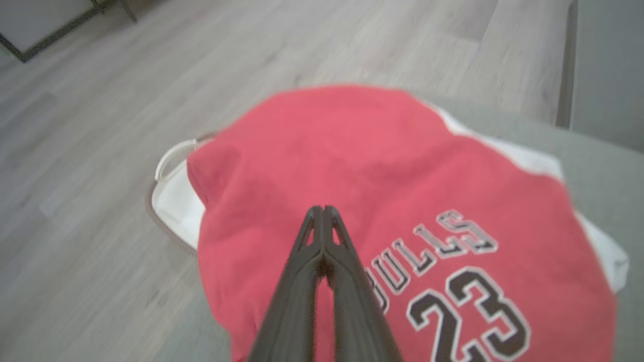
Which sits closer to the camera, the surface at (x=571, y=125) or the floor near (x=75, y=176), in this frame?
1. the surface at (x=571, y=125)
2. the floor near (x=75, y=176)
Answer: 1.
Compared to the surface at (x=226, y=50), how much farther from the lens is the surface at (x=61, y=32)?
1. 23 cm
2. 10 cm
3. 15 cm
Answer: 1.
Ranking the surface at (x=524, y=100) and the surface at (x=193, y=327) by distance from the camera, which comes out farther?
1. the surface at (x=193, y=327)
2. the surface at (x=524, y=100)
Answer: 2.
